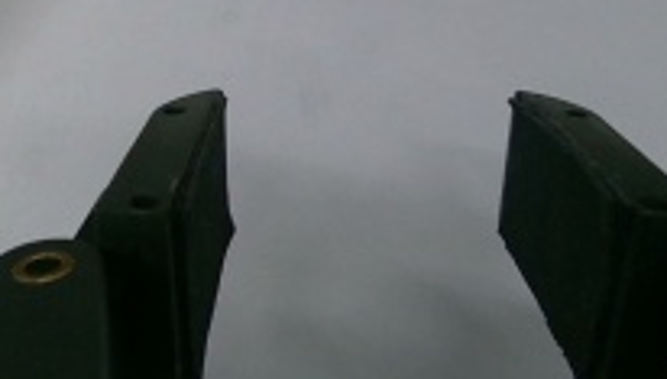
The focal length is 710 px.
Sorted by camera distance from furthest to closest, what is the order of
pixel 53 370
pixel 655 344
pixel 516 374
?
1. pixel 516 374
2. pixel 655 344
3. pixel 53 370

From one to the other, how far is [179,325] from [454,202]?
0.071 m

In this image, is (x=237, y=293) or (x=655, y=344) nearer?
(x=655, y=344)

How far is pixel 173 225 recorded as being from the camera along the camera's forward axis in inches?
2.88

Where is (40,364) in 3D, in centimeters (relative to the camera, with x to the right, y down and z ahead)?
(-2.3, 1.4, 5.7)

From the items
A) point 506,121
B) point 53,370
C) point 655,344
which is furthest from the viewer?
point 506,121

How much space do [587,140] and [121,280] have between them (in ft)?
0.182

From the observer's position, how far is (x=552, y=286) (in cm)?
8.9

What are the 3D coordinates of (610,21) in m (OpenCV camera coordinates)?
(0.062, -0.038, 0.158)

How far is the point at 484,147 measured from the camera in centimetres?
14.0

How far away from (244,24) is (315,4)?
0.056 ft

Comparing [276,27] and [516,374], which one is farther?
[276,27]

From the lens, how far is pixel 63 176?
13.5 cm

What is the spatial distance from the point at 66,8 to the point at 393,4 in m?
0.076

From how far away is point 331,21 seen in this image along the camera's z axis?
0.514ft

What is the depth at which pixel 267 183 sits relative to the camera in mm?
135

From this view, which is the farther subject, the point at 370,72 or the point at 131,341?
the point at 370,72

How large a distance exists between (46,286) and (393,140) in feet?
0.283

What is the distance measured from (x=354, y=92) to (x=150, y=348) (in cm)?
8.4

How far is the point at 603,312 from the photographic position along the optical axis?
0.077 metres

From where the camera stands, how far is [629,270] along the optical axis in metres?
0.074

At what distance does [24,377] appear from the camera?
0.055 m

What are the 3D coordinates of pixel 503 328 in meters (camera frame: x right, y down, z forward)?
(0.028, 0.023, 0.122)
